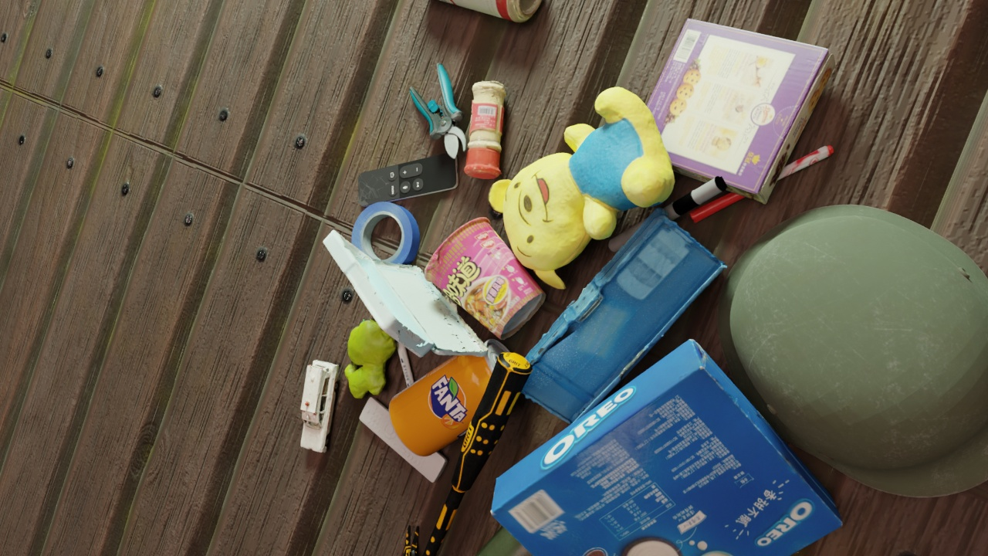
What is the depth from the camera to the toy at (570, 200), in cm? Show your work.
Opposite edges: (509, 247), (656, 123)
Real size across the line of sight: about 19.5 cm
Size in the image = sqrt((656 - 509)^2 + (247 - 123)^2) = 192 px
Focal length: about 710 px
Depth = focal length * real size / size in the image = 710 * 19.5 / 192 = 72.1 cm
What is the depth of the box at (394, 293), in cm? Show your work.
Opposite edges: (334, 230), (454, 356)
Real size across the line of sight: about 18.6 cm
Size in the image = sqrt((454 - 334)^2 + (356 - 230)^2) = 174 px
Depth = focal length * real size / size in the image = 710 * 18.6 / 174 = 75.9 cm
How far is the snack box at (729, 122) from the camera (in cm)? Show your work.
Opposite edges: (764, 34), (697, 178)
Real size across the line of sight: about 15.5 cm
Size in the image = sqrt((764 - 697)^2 + (178 - 34)^2) = 159 px
Depth = focal length * real size / size in the image = 710 * 15.5 / 159 = 69.2 cm
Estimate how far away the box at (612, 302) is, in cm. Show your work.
Opposite edges: (693, 236), (540, 405)
Real size across the line of sight: about 21.8 cm
Size in the image = sqrt((693 - 540)^2 + (405 - 236)^2) = 228 px
Depth = focal length * real size / size in the image = 710 * 21.8 / 228 = 67.9 cm
